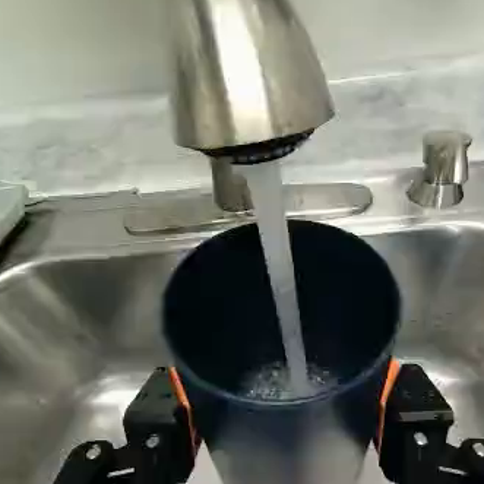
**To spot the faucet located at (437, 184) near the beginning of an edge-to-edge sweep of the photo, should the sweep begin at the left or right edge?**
Right

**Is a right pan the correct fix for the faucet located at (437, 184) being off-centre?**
Yes

